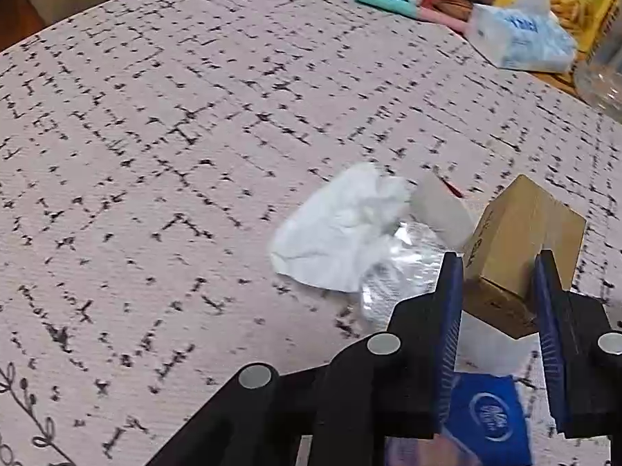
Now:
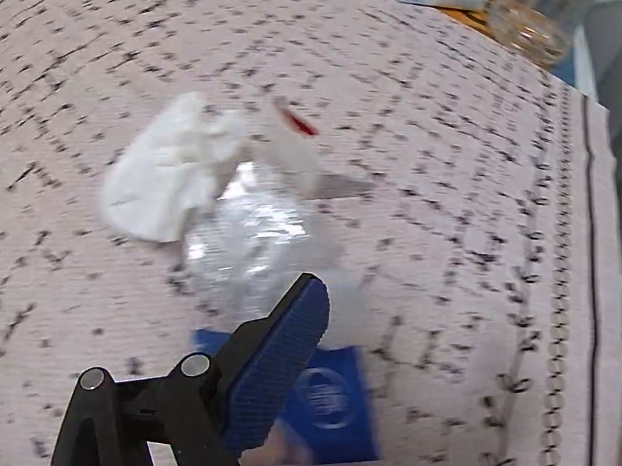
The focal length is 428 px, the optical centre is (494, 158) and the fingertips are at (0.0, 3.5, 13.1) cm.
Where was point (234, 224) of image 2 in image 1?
[402, 276]
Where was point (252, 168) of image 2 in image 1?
[409, 226]
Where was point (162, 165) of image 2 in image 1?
[346, 226]
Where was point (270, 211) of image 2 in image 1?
[434, 265]
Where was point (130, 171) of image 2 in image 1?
[306, 229]
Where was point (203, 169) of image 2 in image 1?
[377, 229]
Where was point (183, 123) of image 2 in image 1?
[364, 190]
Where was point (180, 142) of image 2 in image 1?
[360, 206]
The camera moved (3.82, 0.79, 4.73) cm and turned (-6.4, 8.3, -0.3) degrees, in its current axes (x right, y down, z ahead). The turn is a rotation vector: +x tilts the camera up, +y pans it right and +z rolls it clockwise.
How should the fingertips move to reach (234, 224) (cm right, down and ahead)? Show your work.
Match in image 1: (402, 276)
Lens distortion: too large to triangulate
Estimated depth ~ 16.0 cm
Right of the camera ~ -11.3 cm
Down from the camera ~ 2.9 cm
Offset = (right, down, depth) - fingertips = (-11.3, 2.9, 16.0) - (0.0, 3.5, 13.1) = (-11.3, -0.6, 2.9) cm
Would closing now pinch that exact spot? no
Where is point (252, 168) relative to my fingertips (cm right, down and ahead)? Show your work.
Match in image 1: (409, 226)
Lens distortion: too large to triangulate
Estimated depth ~ 17.5 cm
Right of the camera ~ -11.2 cm
Down from the camera ~ 0.5 cm
Offset = (right, down, depth) - fingertips = (-11.2, 0.5, 17.5) - (0.0, 3.5, 13.1) = (-11.2, -3.0, 4.4) cm
Would closing now pinch that exact spot? no
